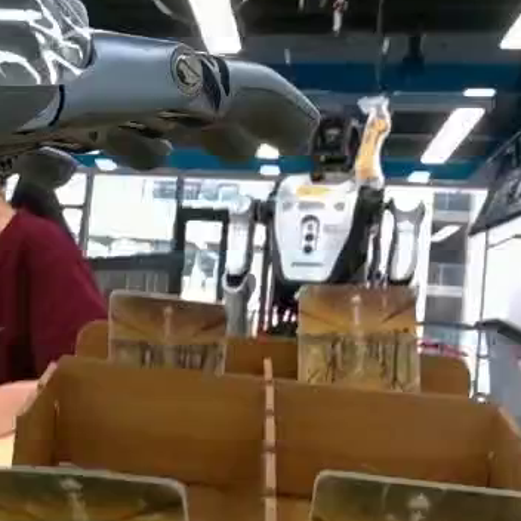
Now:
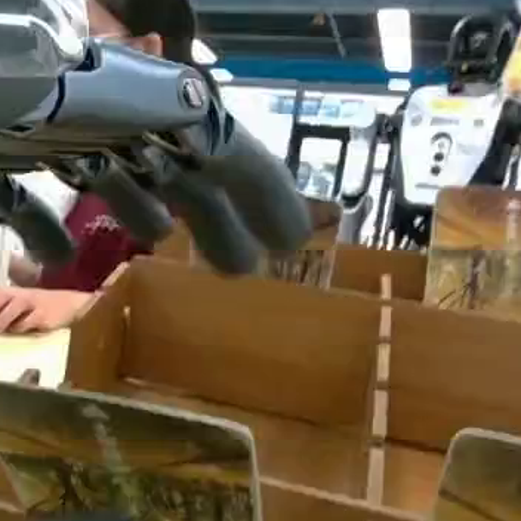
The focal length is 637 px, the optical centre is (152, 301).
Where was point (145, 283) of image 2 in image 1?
[74, 378]
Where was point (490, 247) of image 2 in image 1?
[343, 333]
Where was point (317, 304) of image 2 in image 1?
[215, 386]
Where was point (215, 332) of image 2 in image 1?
[134, 417]
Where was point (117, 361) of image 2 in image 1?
[52, 449]
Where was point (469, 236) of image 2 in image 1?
[327, 324]
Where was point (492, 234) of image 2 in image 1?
[343, 322]
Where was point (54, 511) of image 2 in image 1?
out of view
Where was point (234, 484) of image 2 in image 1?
out of view
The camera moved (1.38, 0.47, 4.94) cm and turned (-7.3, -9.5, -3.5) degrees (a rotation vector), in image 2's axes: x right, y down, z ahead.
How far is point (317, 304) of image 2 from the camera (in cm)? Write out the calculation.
In image 1: (215, 386)
Lens distortion: small
Corrected for the turn = (215, 386) rotated by (7.3, 9.5, 3.5) degrees = (320, 313)
Disparity in y = 313 − 304 = 9 px, too small to triangulate
Estimated depth ≈ 22.5 cm
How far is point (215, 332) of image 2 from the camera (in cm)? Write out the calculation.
In image 1: (134, 417)
Lens distortion: small
Corrected for the turn = (134, 417) rotated by (7.3, 9.5, 3.5) degrees = (235, 337)
Disparity in x = 235 − 215 = 20 px
Pixels from centre = 235 − 152 = 83 px
Depth = (focal length × move right − pixels from centre × move ahead) / disparity = (637 × 1.38 − 83 × 4.94) / 20 = (879.06 − 410.02) / 20 = 469.04 / 20 = 23.5 cm
